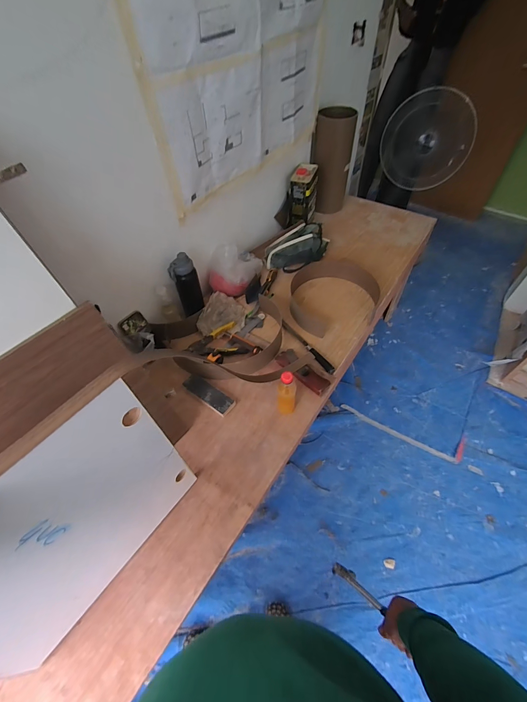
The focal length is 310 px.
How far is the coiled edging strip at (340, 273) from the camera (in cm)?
118.3
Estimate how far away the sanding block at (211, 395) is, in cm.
93.5
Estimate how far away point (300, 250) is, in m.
1.259
